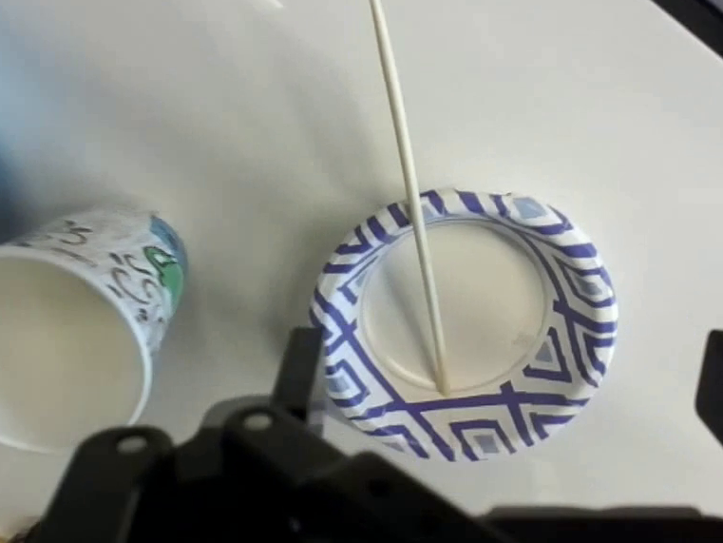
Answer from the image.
[request] What is the direct line distance between the spot at [667, 366] and the bowl at [581, 324] (metres)? A rough figure will do. Just the number.
[reply] 0.07
[request] Estimate how far from the lens the spot at [2, 383] is. (Unit: metres) A rough figure will do. Just the number.
[reply] 0.29
[request] The bowl at [581, 324] is less than 0.7 m from camera, true? Reply YES or NO.
[reply] YES
[request] What depth does the camera see the chopstick at [398, 106] at (metres)? A rough figure will do. Just the number.
[reply] 0.33
[request] I need to know which is nearer the camera, the spot at [109, 288] or the spot at [704, 269].
[reply] spot at [109, 288]
